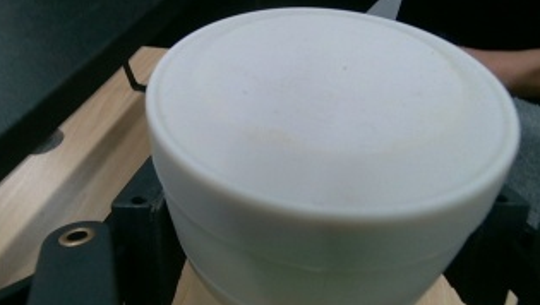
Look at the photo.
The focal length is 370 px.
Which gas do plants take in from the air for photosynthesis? Carbon dioxide
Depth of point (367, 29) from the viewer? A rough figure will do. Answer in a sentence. The camera is 8 centimeters from point (367, 29).
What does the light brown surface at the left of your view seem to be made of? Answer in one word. Wood
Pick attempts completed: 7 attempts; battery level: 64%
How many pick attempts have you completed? 7 attempts
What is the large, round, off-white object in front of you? A container or tub
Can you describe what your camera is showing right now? A round, off-white container with a flat, slightly stained top fills most of the view, with black gripper parts on either side of it. Below is a light wood-look surface, with a dark panel at the upper left. Part of a person's bare arm shows at the right edge.
